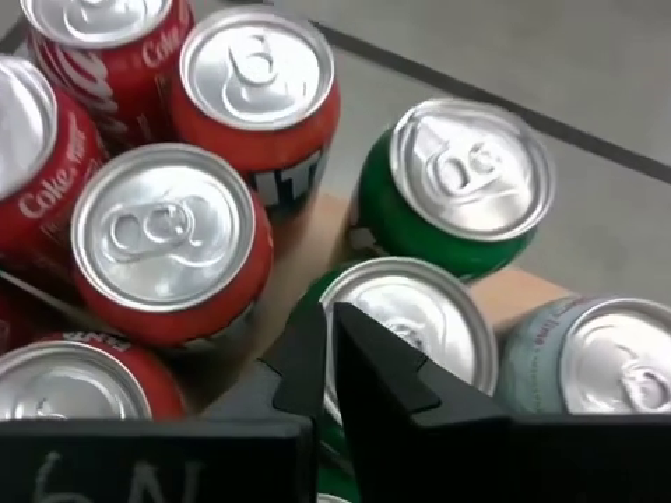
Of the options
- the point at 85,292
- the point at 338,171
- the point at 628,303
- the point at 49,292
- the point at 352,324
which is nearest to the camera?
the point at 352,324

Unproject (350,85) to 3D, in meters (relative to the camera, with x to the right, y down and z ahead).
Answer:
(0.048, -0.566, 1.555)

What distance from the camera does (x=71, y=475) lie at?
0.105ft

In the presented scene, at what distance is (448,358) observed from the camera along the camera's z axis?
0.13 meters

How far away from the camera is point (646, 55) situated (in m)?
1.81

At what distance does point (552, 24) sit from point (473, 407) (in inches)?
83.31

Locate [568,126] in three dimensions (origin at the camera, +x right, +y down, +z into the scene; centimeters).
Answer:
(80.0, -43.2, 163.2)

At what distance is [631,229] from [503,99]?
0.59m

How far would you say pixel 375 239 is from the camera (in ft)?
0.54

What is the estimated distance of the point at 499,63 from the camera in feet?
5.55

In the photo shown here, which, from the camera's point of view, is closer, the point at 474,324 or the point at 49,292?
the point at 474,324

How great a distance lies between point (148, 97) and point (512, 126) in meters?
0.13

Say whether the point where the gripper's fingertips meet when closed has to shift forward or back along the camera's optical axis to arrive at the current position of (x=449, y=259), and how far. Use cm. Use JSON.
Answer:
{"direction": "forward", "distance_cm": 3.8}

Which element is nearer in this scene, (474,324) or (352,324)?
(352,324)

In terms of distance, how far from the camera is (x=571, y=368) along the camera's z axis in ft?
0.45

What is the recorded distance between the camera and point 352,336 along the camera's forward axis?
8.6 cm

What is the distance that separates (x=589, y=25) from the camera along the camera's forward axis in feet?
5.99

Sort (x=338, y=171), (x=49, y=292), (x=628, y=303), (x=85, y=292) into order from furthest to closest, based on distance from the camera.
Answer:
(x=338, y=171) → (x=49, y=292) → (x=628, y=303) → (x=85, y=292)

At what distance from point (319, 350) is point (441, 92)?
1663 mm

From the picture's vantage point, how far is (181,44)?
0.540ft

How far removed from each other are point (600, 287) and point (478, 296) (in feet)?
4.44

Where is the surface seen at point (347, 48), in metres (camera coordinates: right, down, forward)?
(0.040, -0.722, 1.612)

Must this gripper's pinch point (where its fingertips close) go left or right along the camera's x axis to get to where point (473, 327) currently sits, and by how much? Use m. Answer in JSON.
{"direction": "right", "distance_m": 0.038}

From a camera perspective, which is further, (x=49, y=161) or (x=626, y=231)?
(x=626, y=231)

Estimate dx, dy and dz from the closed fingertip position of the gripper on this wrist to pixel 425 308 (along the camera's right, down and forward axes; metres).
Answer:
(0.025, -0.002, 0.021)

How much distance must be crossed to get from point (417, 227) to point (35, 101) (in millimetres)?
126

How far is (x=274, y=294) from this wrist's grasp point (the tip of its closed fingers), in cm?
14.2
